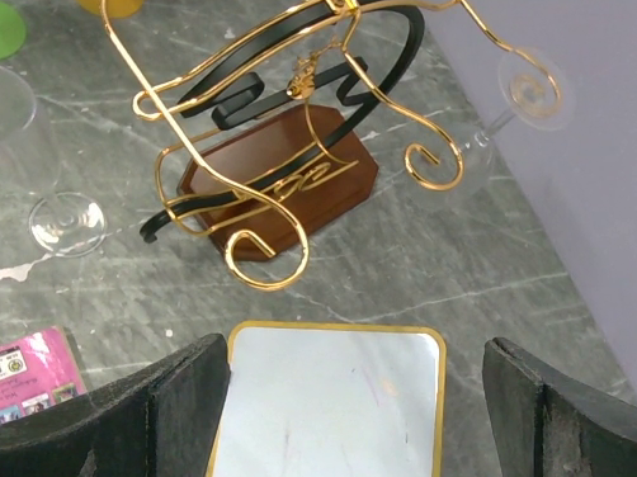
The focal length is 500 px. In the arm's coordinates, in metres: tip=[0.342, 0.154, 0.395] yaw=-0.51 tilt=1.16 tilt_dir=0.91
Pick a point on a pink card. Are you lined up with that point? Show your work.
Pink card: at (23, 377)
Where the gripper would land if lowered straight down: (255, 391)
Error right in the picture ≈ -0.200 m
Error up in the picture ≈ 0.010 m
Picture right, in the arm's axes = (cos(yaw), sin(yaw)) = (cos(-0.51), sin(-0.51)) = (0.873, -0.488)
Picture up, in the arm's axes = (-sin(yaw), cos(yaw)) = (0.488, 0.873)
Move = error right × picture right + error up × picture up = -0.200 × (0.873, -0.488) + 0.010 × (0.488, 0.873) = (-0.170, 0.106) m
Goal = tip + move = (0.342, 0.154) + (-0.170, 0.106) = (0.172, 0.260) m
Distance to move = √((-0.170)² + 0.106²) = 0.200 m
Lined up (within 0.02 m)? 0.200 ≥ 0.02, so no
